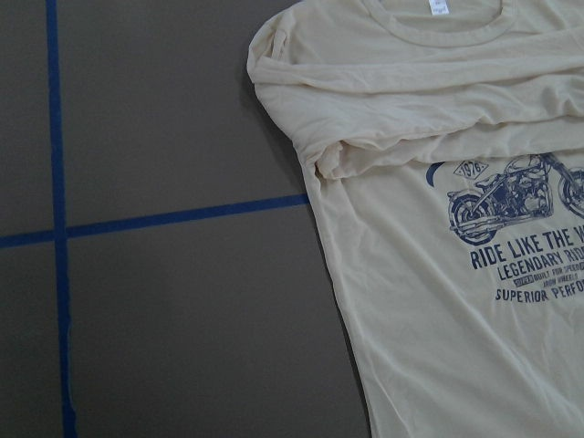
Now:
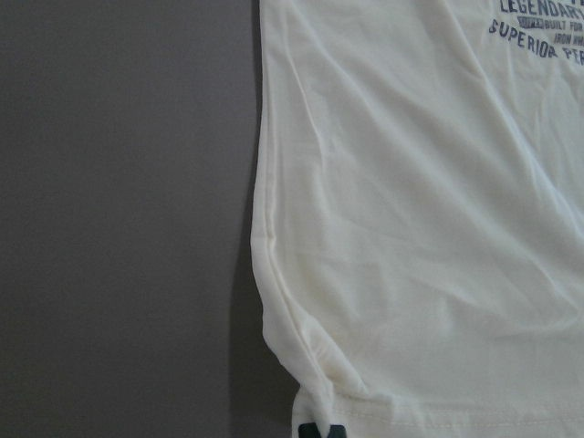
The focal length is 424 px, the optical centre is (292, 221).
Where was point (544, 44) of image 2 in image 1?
[537, 292]
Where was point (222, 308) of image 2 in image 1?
out of view
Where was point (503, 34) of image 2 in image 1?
[505, 298]
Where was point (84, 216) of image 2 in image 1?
out of view
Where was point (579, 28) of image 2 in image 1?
[560, 271]
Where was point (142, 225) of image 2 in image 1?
out of view
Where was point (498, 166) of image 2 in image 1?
[524, 401]
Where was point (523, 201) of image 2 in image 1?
[546, 420]
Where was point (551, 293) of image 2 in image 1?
out of view
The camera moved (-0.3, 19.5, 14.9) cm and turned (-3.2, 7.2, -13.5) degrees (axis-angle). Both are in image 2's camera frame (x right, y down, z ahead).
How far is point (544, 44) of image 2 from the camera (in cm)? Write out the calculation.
Same point in image 1: (537, 292)
Lens distortion: small
With the camera's turn undone = (537, 292) rotated by (3.2, -7.2, 13.5) degrees = (450, 310)
Parallax in y = 310 - 44 = 266 px
Pixels from centre = 310 - 221 = 89 px
Depth = (focal length · move down - pixels from centre · move ahead) / parallax = (424 · 19.5 - 89 · 14.9) / 266 = (8268 - 1326.1) / 266 = 6941.9 / 266 = 26.1 cm
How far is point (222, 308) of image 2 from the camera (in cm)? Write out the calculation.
Same point in image 1: out of view, so can't triangulate
Depth ≈ 18.1 cm
